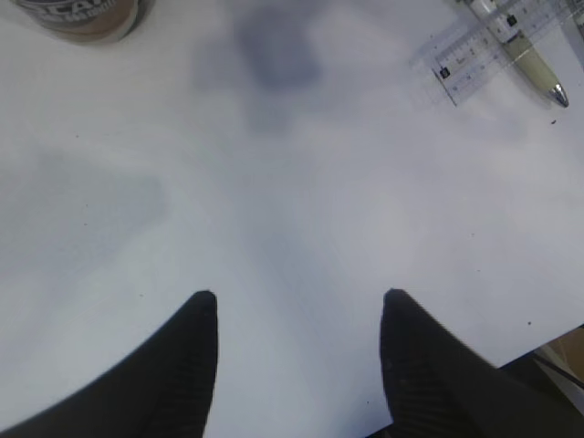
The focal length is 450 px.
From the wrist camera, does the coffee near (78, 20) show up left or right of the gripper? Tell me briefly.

From what I can see, left.

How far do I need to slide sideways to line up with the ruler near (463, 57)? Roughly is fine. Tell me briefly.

4 inches to the right or so.

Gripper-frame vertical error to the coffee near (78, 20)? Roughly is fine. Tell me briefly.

It's 3 inches up in the gripper's frame.

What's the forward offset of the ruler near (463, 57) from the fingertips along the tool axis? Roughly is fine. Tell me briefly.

7 inches from the fingertips.

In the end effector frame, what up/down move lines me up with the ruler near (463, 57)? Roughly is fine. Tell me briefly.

2 inches up in the tool frame.

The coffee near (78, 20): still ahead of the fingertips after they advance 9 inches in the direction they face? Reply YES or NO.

NO

